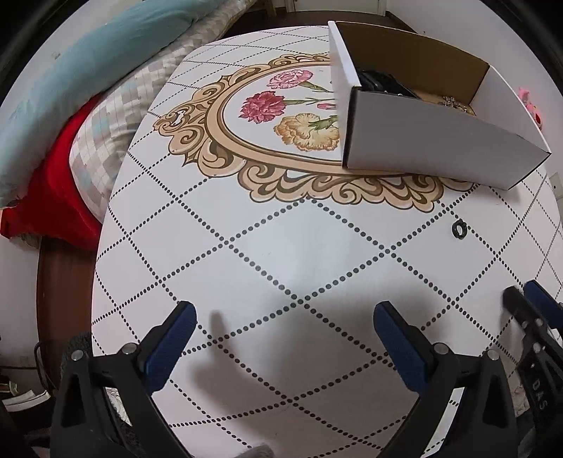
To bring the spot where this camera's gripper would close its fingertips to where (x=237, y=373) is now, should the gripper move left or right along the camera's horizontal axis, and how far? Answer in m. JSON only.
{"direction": "left", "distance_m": 0.029}

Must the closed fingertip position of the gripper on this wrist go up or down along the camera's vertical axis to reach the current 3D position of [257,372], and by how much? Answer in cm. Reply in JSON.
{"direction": "down", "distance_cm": 4.8}

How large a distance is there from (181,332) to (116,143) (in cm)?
28.5

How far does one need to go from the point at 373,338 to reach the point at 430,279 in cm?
5.2

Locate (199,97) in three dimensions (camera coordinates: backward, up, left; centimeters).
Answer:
(-19.1, 16.0, 9.5)

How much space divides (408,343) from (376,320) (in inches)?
1.34

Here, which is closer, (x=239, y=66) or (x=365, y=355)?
(x=365, y=355)

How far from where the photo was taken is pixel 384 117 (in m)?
0.088

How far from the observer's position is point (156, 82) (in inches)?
9.67

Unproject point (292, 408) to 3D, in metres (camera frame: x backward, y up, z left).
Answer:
(-0.105, -0.106, -0.005)

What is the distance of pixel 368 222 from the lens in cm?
12.9

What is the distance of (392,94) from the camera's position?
7.3cm

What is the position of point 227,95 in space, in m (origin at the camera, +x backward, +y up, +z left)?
(-0.183, 0.149, 0.059)

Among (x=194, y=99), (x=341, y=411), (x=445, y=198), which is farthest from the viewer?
(x=194, y=99)

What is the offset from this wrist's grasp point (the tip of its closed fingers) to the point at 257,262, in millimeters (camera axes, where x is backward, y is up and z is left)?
(-2, 20, 16)

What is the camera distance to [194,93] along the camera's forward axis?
0.642 ft

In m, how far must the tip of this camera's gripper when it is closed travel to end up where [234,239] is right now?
0.048

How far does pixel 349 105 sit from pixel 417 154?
0.195 feet

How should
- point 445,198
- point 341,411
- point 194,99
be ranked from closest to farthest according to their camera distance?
point 341,411
point 445,198
point 194,99

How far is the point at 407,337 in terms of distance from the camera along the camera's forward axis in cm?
7.2

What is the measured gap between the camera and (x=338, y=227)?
0.429 ft

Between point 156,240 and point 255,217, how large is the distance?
84 millimetres

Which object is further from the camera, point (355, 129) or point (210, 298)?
point (210, 298)

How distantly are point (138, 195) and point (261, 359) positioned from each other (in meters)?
0.174

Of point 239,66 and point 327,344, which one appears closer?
point 327,344

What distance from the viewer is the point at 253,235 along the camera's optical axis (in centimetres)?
13.8

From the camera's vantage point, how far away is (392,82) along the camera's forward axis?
0.448ft
